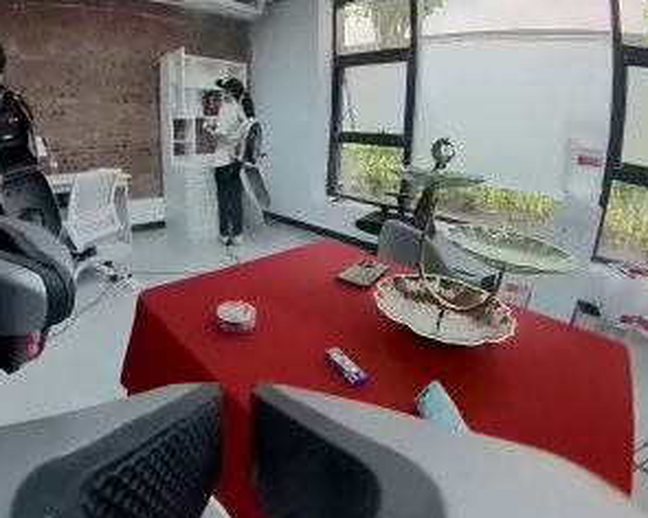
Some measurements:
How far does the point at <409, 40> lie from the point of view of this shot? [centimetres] About 289.5 cm.
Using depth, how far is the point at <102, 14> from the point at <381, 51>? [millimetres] About 2881 mm.
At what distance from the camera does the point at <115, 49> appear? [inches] About 99.2 in.
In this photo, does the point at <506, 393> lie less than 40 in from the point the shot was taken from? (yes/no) Yes.
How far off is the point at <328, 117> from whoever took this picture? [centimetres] About 359.6 cm.
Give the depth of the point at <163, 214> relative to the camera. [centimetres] About 349.7 cm.
